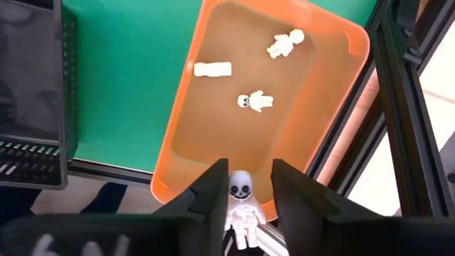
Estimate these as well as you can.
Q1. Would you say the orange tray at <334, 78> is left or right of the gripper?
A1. Right.

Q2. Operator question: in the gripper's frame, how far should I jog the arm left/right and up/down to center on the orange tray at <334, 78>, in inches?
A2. 3.2 in right, then 1.1 in up.

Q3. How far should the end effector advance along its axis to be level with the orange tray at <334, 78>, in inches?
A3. 4.2 in.

